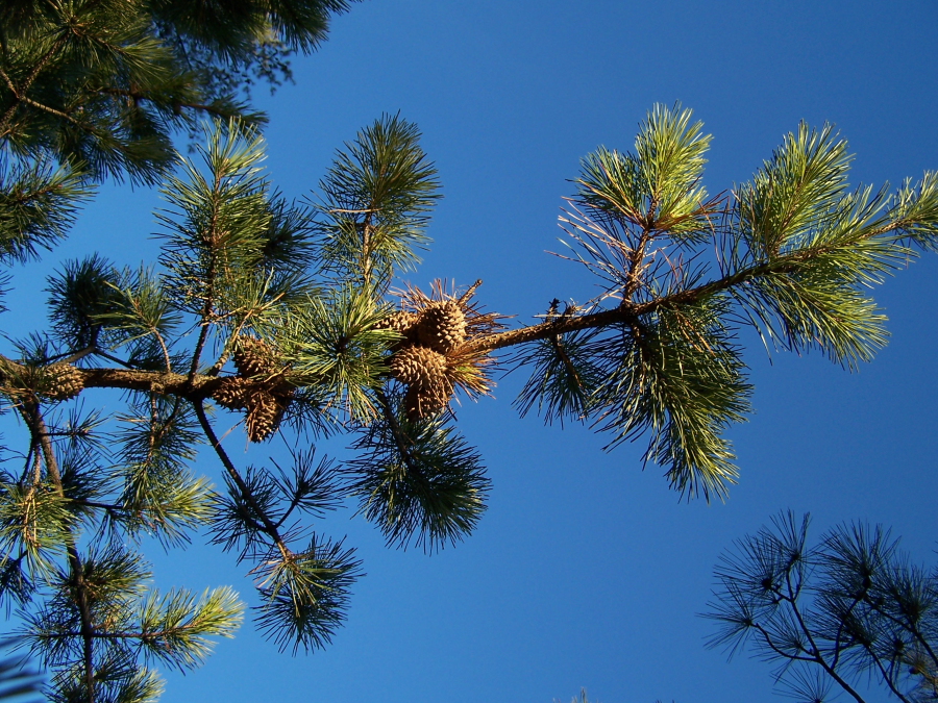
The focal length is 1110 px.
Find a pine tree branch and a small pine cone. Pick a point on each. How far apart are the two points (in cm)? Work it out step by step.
Pine tree branch: at (241, 481), depth ≈ 105.2 cm
Small pine cone: at (418, 367), depth ≈ 95.5 cm
Difference across the image ≈ 20.5 cm
Depth difference = 105.2 − 95.5 = 9.7 cm
Distance = √(difference across the image² + depth difference²) = √(20.5² + 9.7²) = 22.7 cm
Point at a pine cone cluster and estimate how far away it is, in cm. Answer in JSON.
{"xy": [427, 354], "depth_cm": 96.4}
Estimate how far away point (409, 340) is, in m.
0.993
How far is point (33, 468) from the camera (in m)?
1.079
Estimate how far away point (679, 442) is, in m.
1.025
